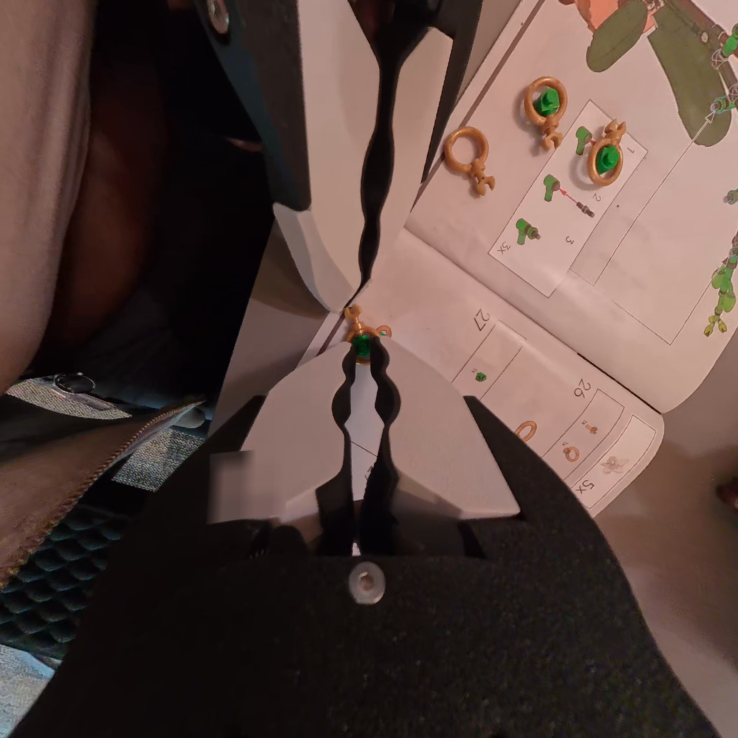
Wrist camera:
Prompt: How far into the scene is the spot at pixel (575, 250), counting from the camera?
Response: Around 14.9 centimetres

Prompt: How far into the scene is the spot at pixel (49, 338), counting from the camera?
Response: Around 18.8 centimetres

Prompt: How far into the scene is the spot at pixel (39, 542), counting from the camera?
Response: Around 9.7 centimetres

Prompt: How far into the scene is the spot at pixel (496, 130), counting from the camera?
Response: Around 13.9 centimetres

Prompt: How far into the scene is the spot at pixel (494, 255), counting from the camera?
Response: Around 14.7 centimetres

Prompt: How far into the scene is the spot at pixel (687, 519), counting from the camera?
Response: Around 17.8 centimetres

